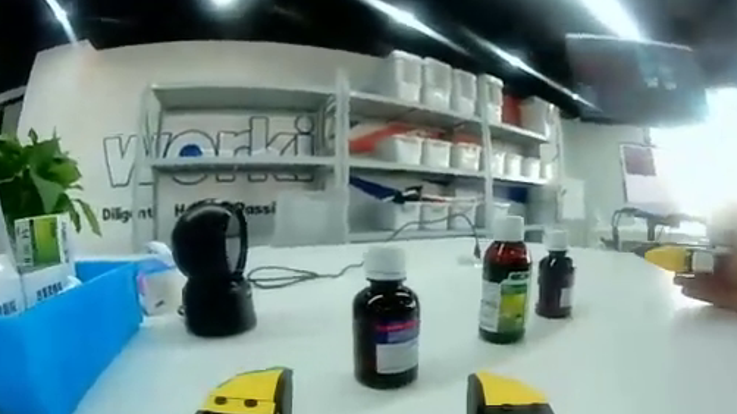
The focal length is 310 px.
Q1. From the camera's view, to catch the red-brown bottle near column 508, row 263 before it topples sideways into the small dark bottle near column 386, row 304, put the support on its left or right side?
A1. Left.

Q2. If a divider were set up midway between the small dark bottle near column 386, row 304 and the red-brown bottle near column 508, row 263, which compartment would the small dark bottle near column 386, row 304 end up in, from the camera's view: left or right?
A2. Left.

